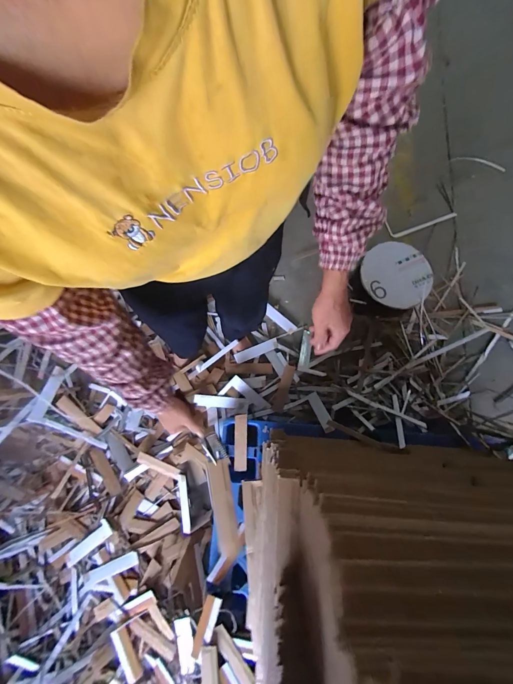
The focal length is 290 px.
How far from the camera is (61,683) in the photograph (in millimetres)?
881

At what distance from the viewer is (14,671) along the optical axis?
2.826ft

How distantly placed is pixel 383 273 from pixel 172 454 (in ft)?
3.363

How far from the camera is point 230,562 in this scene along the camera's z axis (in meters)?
0.899

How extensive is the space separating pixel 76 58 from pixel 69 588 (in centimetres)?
139.8

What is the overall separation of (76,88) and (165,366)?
0.387 m

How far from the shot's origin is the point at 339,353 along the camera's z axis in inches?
46.29

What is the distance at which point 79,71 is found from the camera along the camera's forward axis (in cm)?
12.4

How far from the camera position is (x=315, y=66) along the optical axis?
16.0 cm

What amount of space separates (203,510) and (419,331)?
107.1 centimetres

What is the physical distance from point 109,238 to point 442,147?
1742 millimetres

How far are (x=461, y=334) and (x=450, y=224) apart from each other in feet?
1.689

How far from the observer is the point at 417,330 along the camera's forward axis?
114.8 centimetres

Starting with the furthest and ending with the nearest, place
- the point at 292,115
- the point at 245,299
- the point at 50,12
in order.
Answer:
the point at 245,299, the point at 292,115, the point at 50,12

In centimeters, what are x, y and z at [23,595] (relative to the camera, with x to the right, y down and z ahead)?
(-78.3, 85.1, 96.8)

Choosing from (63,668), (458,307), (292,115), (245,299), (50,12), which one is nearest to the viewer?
(50,12)

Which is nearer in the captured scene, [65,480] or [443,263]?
[65,480]

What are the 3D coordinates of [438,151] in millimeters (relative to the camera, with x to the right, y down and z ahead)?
(861, -901, 1363)

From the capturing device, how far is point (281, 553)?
1.645ft

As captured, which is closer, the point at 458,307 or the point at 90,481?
the point at 90,481

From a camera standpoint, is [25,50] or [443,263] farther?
[443,263]

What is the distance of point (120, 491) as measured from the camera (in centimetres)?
103.5

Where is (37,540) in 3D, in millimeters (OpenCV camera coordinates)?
(-773, 700, 1019)
